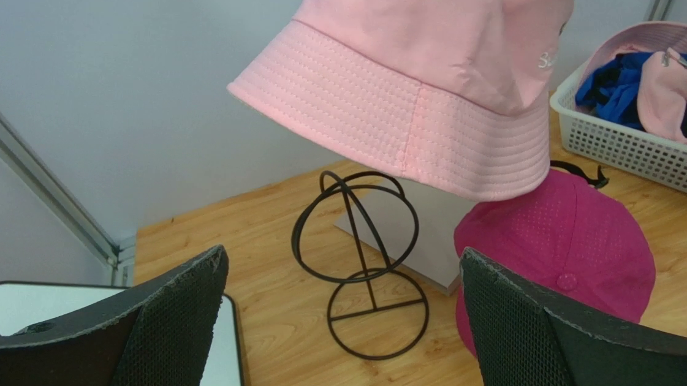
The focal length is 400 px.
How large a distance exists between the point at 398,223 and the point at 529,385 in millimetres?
575

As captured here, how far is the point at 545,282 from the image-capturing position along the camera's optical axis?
0.333 metres

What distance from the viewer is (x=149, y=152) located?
678 mm

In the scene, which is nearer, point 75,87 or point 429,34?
point 429,34

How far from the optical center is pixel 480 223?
0.395m

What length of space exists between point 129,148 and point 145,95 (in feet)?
0.334

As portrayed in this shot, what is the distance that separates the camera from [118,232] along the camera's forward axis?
2.500ft

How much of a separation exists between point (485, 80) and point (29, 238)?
657 mm

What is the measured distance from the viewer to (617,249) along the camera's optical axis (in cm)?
32.7

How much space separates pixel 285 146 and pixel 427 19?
55.7cm

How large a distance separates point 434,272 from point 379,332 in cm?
11.7

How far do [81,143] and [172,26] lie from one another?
243 mm

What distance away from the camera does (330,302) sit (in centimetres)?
58.3

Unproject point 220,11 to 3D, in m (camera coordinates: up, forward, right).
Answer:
(0.261, 0.578, -0.176)

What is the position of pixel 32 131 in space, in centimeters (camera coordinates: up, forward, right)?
(9.3, 59.7, -46.9)

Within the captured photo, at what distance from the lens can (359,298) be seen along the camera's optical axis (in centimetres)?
58.2

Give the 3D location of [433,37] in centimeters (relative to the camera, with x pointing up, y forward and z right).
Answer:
(8.8, 22.7, 5.1)

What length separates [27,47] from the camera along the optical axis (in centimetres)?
53.2

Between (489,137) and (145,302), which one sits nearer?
(145,302)

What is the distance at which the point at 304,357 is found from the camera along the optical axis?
529 mm

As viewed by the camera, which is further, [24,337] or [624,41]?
[624,41]

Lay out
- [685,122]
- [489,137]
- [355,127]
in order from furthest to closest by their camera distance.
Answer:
[685,122], [489,137], [355,127]

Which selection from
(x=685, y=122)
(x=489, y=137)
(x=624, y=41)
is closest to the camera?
(x=489, y=137)
